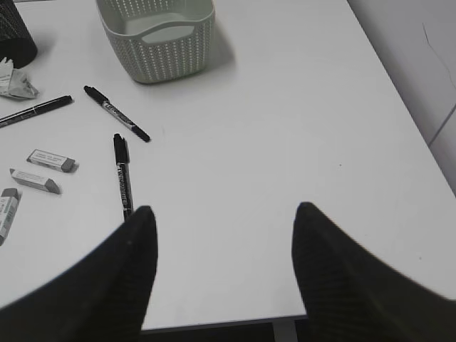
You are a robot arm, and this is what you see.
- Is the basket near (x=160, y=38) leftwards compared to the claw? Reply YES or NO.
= YES
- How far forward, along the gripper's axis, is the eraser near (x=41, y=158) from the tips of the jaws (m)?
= 0.29
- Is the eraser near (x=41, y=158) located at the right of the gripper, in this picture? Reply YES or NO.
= NO
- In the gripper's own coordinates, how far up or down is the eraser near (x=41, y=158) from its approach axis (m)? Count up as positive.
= -0.10
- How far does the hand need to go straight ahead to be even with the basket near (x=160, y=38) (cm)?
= 41
